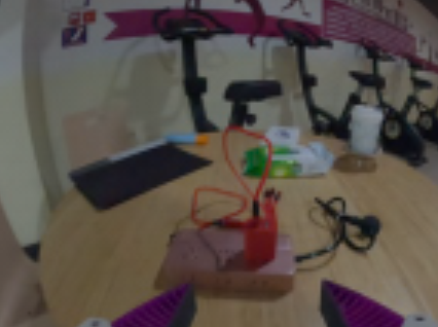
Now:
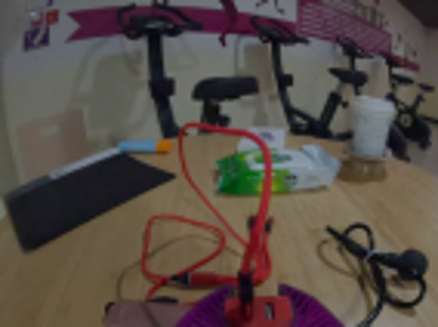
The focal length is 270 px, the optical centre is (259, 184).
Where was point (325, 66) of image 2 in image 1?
[347, 69]
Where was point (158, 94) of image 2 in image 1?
[192, 91]
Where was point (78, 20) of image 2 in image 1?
[115, 20]
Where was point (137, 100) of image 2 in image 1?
[171, 95]
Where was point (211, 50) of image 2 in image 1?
[240, 51]
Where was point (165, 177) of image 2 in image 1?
[204, 162]
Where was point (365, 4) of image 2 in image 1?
[389, 7]
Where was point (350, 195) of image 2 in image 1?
[341, 181]
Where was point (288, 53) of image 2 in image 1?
[312, 56]
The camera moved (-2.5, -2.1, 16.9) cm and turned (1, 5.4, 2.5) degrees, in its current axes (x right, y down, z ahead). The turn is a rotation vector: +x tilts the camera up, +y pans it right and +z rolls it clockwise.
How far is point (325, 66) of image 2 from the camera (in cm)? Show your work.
Same point in image 1: (347, 69)
Lens distortion: too large to triangulate
Depth by eye ≈ 300.6 cm
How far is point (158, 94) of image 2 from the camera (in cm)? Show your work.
Same point in image 1: (192, 91)
Lens distortion: too large to triangulate
Depth by eye ≈ 142.2 cm
